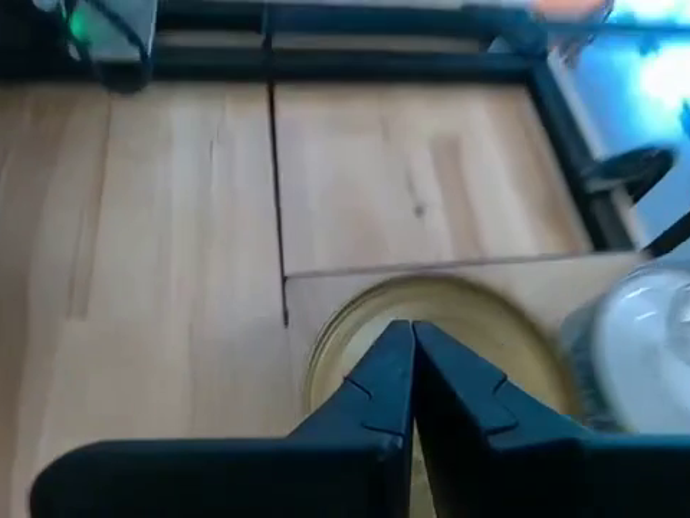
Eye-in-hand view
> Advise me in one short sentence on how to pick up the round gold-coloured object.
Grip it gently by its rim and keep it level as you lift.
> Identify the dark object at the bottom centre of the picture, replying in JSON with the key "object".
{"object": "robot gripper"}
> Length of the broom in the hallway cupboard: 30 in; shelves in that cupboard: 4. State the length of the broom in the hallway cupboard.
30 in
> Next, the distance between the surface at (23,315) and the surface at (365,28). Tell me briefly.
Looks like 31.8 cm.
> Can you measure the surface at (521,30) to the silver-topped tin at pixel (689,338)? Tell me briefly.
Just about 32.7 cm.
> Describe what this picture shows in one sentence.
A blurry close-up shows a dark gripper over a round gold-coloured object on a pale wooden surface, with a round silvery-topped item to the right and dark bars along the top.
> Depth estimate for the surface at (201,114), please. Tell me briefly.
The camera is 34.0 cm from the surface at (201,114).
